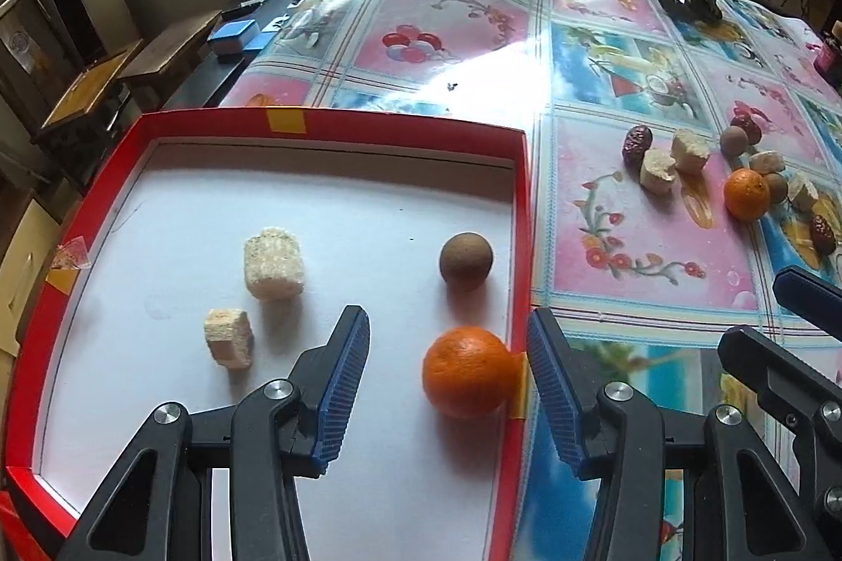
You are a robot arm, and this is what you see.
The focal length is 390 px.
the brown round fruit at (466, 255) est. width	2.3 cm
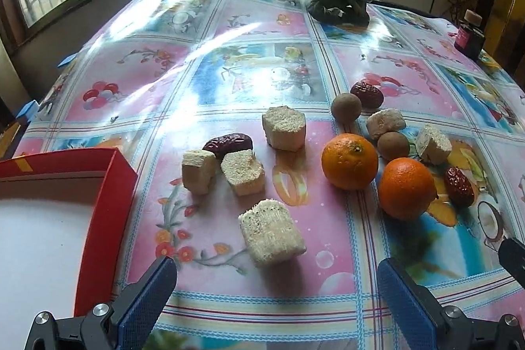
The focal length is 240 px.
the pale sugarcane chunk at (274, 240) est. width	2.4 cm
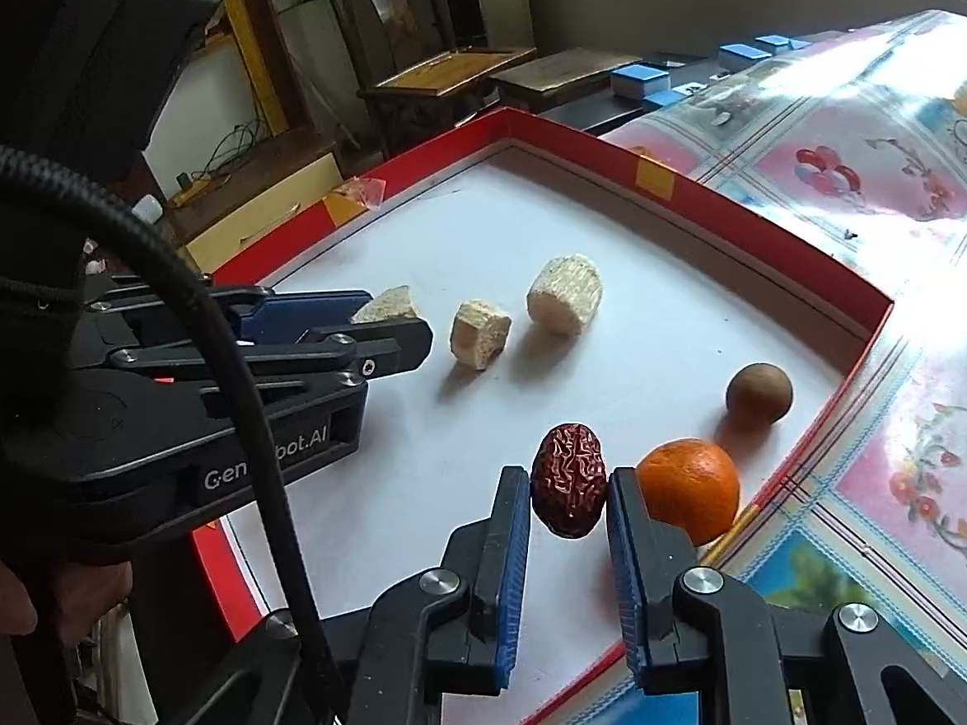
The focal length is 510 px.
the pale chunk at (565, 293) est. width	2.7 cm
